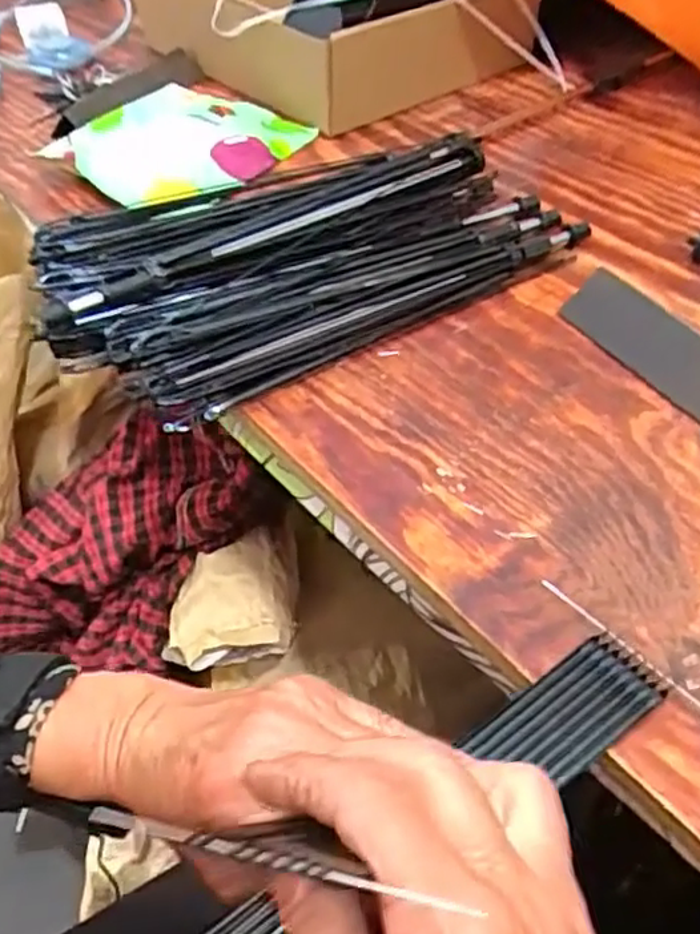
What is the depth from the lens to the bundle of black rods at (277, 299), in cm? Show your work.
Edges: (48, 344), (589, 225)
Actual size across the line of sight ≈ 36.1 cm
Size in pixels = √((589 − 48)² + (344 − 225)²) = 554 px
Focal length ≈ 790 px
Depth = focal length × actual size ÷ size in pixels = 790 × 36.1 ÷ 554 = 51.5 cm
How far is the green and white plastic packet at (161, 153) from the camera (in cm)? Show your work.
Edges: (38, 155), (317, 129)
Actual size across the line of sight ≈ 23.9 cm
Size in pixels = √((317 − 38)² + (155 − 129)²) = 280 px
Depth = focal length × actual size ÷ size in pixels = 790 × 23.9 ÷ 280 = 67.4 cm
